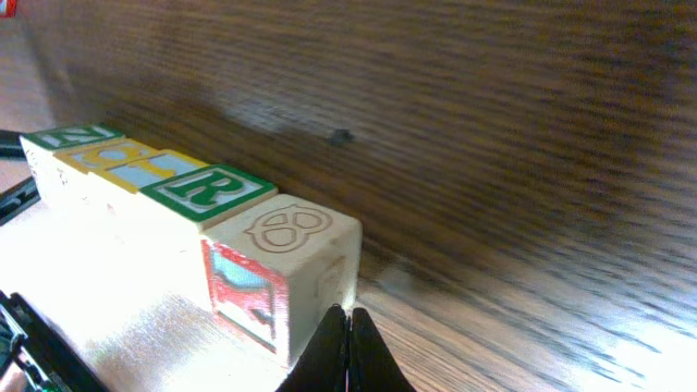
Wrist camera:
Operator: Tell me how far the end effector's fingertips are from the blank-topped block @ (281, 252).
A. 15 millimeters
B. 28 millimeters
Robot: B
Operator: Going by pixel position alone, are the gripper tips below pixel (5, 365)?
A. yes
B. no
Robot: B
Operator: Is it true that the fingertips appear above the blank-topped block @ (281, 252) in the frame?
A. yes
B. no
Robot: B
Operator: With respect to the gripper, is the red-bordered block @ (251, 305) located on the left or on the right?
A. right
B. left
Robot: B
